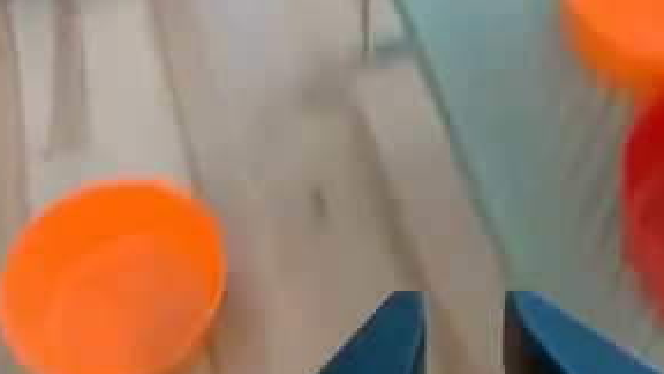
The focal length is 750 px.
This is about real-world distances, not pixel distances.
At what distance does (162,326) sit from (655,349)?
272mm

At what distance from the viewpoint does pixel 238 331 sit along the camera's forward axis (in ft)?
1.433

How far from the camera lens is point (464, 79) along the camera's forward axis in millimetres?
351

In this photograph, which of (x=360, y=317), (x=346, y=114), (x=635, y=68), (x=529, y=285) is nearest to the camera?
(x=529, y=285)

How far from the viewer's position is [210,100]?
0.527m

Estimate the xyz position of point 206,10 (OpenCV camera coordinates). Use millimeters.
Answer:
(-91, -130, 571)

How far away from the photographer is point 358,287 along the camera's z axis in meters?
0.447

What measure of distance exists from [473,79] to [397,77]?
0.594ft

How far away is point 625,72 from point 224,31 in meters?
0.319

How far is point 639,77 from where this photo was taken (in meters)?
0.324

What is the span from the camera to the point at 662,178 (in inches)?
12.07

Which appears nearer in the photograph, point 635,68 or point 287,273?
point 635,68

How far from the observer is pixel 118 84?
53.9cm

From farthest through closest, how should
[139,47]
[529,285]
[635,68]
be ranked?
[139,47] → [635,68] → [529,285]

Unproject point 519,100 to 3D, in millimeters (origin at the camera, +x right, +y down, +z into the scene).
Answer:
(88, -40, 344)

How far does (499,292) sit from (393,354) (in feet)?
1.220

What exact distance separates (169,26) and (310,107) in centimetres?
12.8

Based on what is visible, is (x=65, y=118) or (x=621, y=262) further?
(x=65, y=118)

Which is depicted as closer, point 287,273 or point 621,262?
point 621,262

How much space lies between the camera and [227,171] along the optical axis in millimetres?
495

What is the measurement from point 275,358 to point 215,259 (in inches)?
2.57

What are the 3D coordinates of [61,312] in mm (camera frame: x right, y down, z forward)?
(-153, 72, 442)

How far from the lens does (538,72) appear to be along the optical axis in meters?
0.352
